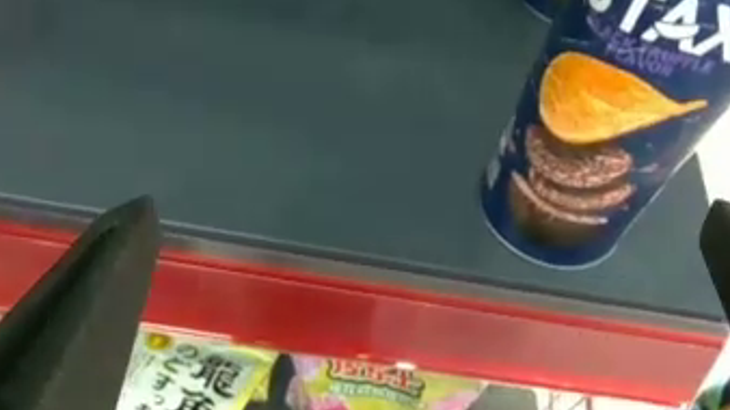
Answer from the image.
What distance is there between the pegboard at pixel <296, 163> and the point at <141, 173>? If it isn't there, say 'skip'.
skip
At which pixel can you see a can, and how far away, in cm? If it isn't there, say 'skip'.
<655, 52>, 20.8 centimetres
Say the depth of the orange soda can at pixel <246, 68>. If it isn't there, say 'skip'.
skip
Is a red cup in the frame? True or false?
false
